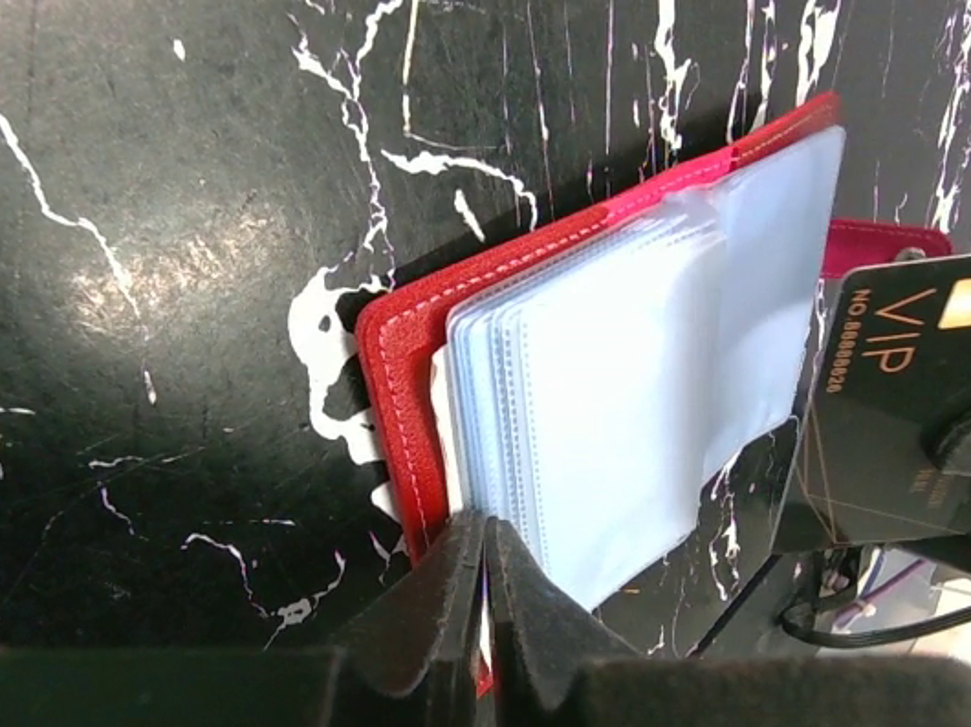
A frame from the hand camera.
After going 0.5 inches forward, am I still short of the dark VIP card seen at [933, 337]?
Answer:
Yes
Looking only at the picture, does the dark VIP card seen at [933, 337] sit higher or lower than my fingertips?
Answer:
Higher
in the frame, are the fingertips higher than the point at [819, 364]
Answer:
No
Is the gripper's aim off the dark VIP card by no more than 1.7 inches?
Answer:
No
